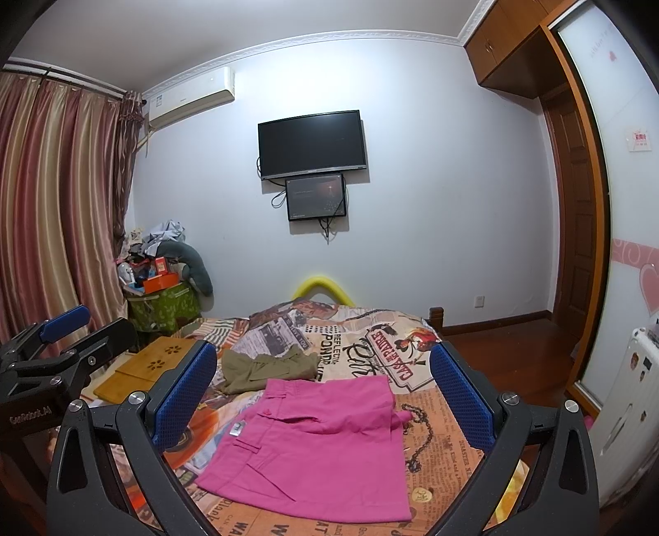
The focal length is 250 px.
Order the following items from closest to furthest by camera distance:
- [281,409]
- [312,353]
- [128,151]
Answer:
[281,409] < [312,353] < [128,151]

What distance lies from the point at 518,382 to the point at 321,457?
147.1 cm

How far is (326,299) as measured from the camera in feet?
5.986

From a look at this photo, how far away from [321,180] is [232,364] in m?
1.281

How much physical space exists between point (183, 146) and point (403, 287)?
6.897ft

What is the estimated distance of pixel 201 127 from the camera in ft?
5.473

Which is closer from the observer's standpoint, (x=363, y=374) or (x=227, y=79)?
(x=363, y=374)

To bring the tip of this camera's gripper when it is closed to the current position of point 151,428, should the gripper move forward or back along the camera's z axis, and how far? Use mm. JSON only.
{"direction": "back", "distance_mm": 71}

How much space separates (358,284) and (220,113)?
173.9 centimetres

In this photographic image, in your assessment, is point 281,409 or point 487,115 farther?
point 487,115

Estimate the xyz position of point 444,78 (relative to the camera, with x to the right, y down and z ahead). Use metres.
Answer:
(0.964, -1.539, 1.386)

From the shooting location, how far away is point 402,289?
1.776 meters

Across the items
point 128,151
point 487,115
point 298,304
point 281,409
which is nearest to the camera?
point 281,409

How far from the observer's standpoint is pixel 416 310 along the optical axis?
1.803 m

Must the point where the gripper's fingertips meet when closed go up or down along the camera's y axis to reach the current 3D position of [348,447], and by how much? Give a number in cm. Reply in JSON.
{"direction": "down", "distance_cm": 27.3}

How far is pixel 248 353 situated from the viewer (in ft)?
2.800

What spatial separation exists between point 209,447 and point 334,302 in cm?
150.2

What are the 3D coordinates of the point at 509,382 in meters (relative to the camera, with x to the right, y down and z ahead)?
(1.149, 0.666, 1.140)

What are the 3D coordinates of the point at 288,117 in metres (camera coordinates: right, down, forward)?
(-0.242, -1.130, 1.589)

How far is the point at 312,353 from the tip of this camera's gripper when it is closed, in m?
0.677

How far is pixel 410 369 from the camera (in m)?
0.634

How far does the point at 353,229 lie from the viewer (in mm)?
1723

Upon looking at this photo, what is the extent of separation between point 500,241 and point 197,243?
7.877 feet

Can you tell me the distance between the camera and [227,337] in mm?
1169

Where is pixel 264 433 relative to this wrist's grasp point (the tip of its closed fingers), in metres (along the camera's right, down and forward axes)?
(-0.107, 0.257, 0.266)

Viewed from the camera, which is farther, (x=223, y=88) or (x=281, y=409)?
(x=223, y=88)

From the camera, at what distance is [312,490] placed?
0.878ft
